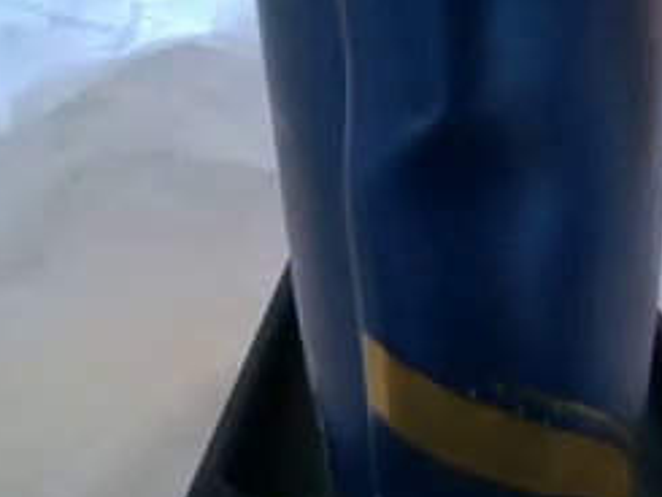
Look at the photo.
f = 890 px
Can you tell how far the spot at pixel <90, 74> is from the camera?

0.13 metres.

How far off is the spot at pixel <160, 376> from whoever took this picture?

0.19 metres.

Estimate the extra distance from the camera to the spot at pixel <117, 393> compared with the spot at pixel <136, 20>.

0.05 metres.

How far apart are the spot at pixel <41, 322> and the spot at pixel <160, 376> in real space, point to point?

0.04 metres.

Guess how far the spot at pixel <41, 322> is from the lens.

0.17 metres.

